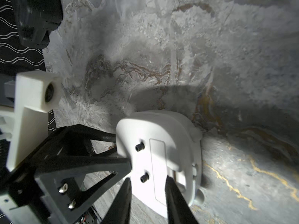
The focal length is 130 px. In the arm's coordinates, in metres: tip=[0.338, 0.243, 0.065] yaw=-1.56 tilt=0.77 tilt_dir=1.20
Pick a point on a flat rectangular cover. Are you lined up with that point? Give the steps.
Flat rectangular cover: pixel (157, 158)
Spot straight below the gripper: (164, 173)
Error right in the picture: about -0.008 m
Error up in the picture: about 0.011 m
Picture right, in the arm's axes = (cos(yaw), sin(yaw)) = (cos(-1.56), sin(-1.56)) = (0.011, -1.000)
Picture up, in the arm's axes = (-sin(yaw), cos(yaw)) = (1.000, 0.011)
Move = error right * picture right + error up * picture up = -0.008 * (0.011, -1.000) + 0.011 * (1.000, 0.011) = (0.011, 0.008) m
Goal = tip + move = (0.338, 0.243) + (0.011, 0.008) = (0.349, 0.251) m
Distance to move = sqrt(0.011^2 + 0.008^2) = 0.014 m
Lined up (within 0.02 m)? 0.014 < 0.02, so yes
